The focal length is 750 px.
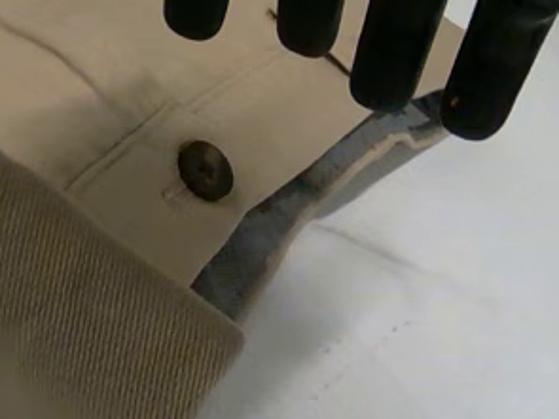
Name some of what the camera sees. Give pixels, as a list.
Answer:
- button [201, 169]

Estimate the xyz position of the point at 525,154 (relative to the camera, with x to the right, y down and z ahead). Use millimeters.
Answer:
(122, -27, 390)

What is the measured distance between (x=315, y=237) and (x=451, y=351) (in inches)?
2.30

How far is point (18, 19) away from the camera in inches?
9.17

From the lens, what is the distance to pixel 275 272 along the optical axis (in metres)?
0.23

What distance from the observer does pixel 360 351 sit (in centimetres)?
22.8

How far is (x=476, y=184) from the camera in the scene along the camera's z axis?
0.34 metres

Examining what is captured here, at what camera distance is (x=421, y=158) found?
1.078 ft

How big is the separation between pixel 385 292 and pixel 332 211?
0.04 m

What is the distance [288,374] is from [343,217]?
79 mm

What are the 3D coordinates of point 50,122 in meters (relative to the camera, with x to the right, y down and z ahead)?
(-0.067, -0.025, 0.213)

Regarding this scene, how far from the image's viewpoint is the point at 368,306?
24.5 centimetres

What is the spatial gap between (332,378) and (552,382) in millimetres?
100

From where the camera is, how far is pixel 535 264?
32.0 centimetres

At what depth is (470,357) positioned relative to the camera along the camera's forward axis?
10.08 inches
